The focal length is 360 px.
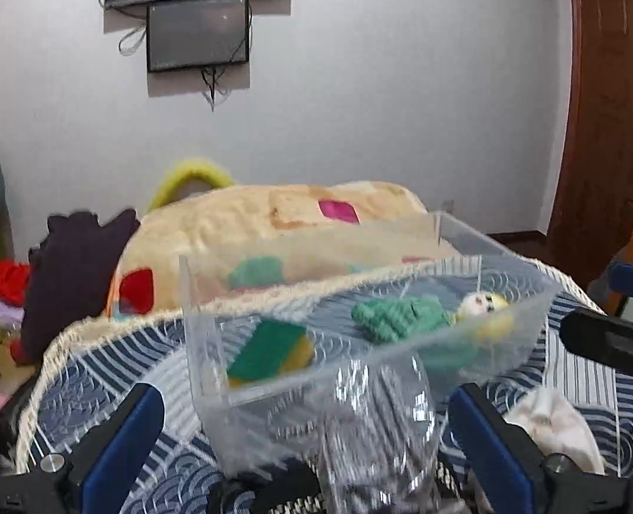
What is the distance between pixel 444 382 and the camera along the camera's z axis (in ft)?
0.703

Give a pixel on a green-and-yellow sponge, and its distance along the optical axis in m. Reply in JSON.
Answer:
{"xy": [271, 357], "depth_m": 0.232}

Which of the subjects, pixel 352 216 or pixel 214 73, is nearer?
pixel 352 216

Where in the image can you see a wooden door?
(608, 82)

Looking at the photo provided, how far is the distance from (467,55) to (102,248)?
180.3 centimetres

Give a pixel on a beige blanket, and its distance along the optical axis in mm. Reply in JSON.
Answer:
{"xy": [260, 224], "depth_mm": 716}

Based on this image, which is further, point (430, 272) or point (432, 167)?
point (432, 167)

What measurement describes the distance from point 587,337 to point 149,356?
306 millimetres

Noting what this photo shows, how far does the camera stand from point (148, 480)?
6.96 inches

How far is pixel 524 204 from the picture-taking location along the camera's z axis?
207.2 cm

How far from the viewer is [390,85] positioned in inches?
59.59

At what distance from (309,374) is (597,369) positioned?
0.841ft

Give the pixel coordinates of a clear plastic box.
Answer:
(212, 354)

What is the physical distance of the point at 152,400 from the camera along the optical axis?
0.306ft

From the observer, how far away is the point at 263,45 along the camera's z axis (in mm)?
1295

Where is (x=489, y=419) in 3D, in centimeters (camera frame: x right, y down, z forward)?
(4.7, 4.3, 8.3)

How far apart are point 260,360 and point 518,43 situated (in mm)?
2205

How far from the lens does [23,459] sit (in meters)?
0.181

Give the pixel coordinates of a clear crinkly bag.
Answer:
(378,436)

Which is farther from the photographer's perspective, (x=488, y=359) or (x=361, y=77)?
(x=361, y=77)

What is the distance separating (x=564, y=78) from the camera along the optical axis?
1708 millimetres

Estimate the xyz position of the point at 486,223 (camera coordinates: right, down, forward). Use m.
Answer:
(1.032, -0.216, 2.040)

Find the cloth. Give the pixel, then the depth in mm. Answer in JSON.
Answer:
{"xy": [165, 496], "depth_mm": 168}
